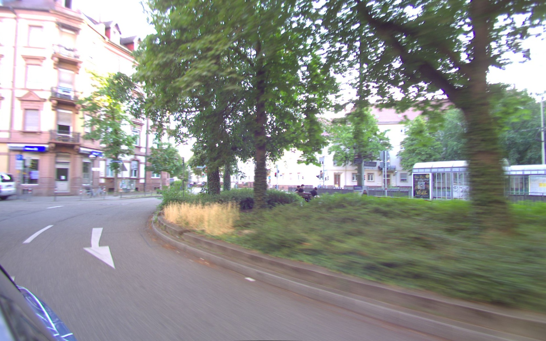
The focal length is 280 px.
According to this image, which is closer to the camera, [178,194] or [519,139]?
[178,194]

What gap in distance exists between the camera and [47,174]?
2450 cm

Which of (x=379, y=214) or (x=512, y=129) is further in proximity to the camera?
(x=512, y=129)

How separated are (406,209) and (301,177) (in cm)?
4847

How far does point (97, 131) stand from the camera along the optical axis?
958 inches

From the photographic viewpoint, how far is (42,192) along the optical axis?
79.6 feet

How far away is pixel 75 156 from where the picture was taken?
84.8ft

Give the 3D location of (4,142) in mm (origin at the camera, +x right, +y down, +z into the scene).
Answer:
(-22328, -2203, 23996)

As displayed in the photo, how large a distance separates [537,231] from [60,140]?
30.3 meters

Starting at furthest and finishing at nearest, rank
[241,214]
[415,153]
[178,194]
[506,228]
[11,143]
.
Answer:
[415,153] > [11,143] > [178,194] > [241,214] > [506,228]

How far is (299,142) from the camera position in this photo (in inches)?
437

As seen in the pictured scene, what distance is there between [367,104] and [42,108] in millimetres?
27531

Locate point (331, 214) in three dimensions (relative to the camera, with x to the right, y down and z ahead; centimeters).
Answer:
(172, 121, 780)

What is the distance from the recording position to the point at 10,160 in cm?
2398

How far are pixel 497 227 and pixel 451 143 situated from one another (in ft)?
123

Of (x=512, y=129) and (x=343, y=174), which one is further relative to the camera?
(x=343, y=174)

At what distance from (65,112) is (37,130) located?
105 inches

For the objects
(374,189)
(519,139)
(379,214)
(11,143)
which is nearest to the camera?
(379,214)

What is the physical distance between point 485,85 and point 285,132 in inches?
269

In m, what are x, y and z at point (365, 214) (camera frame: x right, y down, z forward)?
(2.52, 1.13, 7.38)

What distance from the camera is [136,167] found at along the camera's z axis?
3436cm

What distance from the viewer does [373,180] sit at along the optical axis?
55969 millimetres

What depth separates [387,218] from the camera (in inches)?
262
